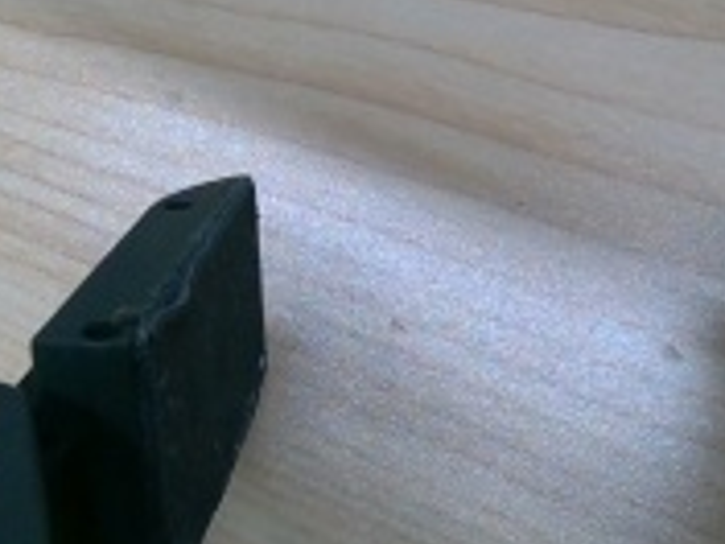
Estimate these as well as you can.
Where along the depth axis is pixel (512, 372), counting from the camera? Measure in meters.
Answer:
Roughly 0.11 meters.
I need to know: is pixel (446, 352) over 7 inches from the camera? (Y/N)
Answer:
N.
